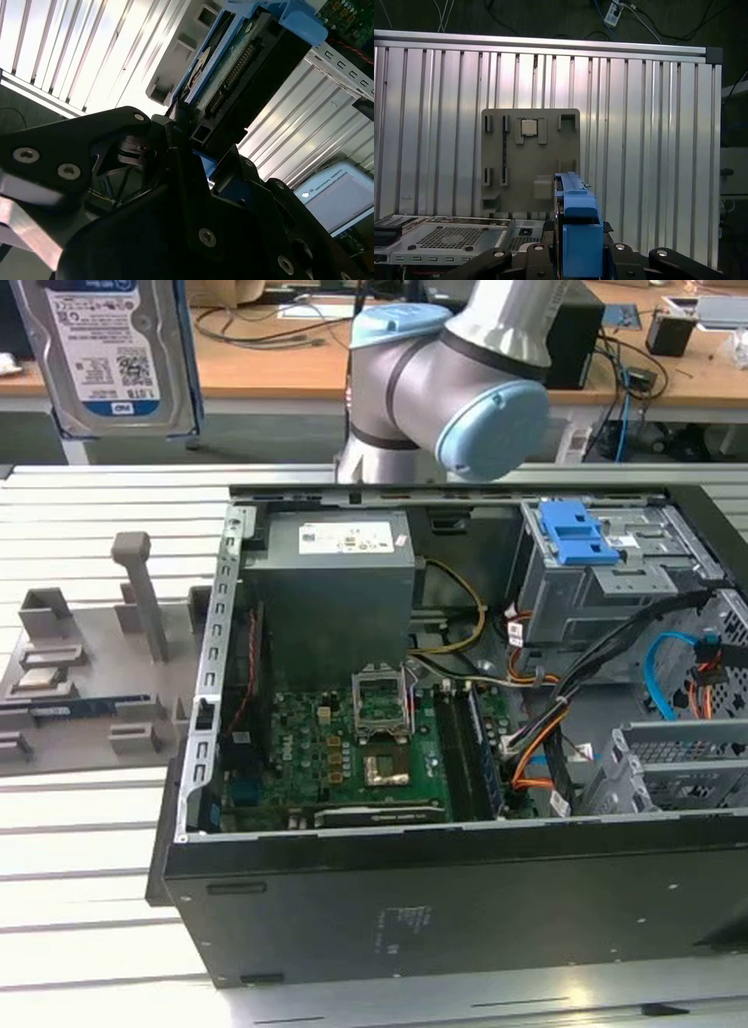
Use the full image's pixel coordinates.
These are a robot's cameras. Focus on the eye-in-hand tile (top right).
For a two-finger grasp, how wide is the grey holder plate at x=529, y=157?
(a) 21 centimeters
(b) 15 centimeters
(a)
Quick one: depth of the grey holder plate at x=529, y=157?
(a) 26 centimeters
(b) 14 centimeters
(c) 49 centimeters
(c)
